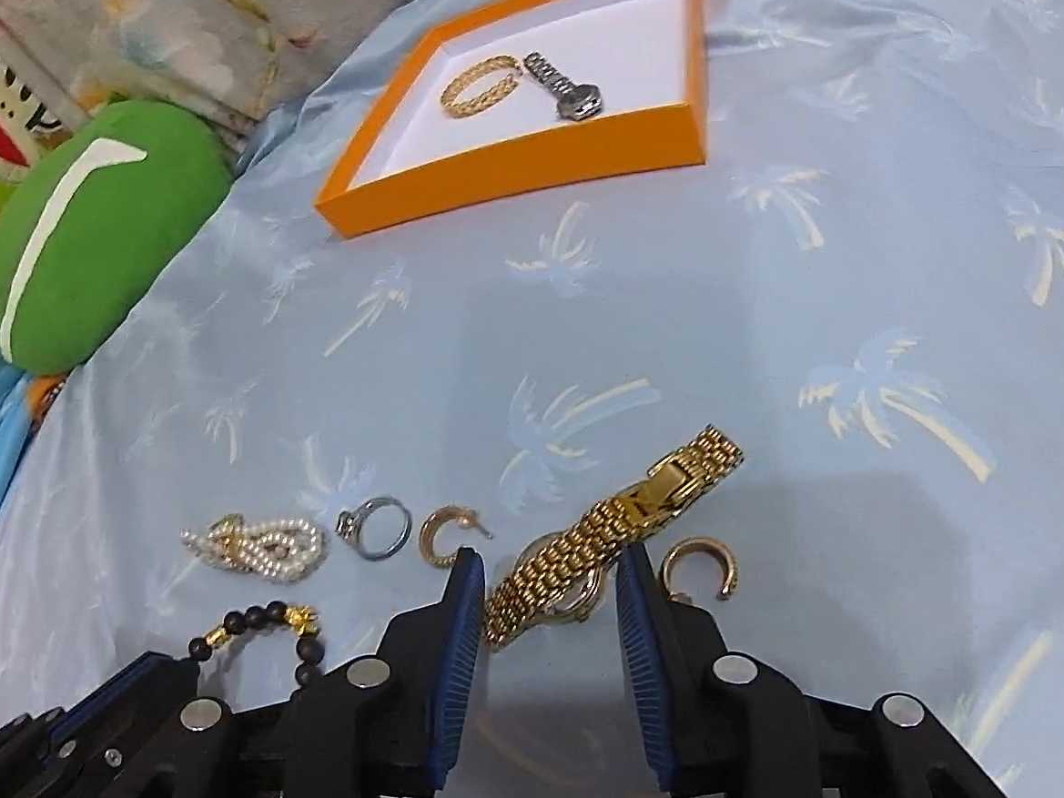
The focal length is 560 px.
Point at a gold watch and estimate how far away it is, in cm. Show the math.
Pixel: (606, 535)
Opposite edges: (493, 646), (714, 426)
Span in pixels = sqrt((714 - 493)^2 + (646 - 426)^2) = 312 px
Actual span ≈ 7.6 cm
Depth = focal length * actual span / span in pixels = 560 * 7.6 / 312 = 13.6 cm
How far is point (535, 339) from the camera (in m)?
0.184
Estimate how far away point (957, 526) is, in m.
0.101
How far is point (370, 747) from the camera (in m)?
0.064
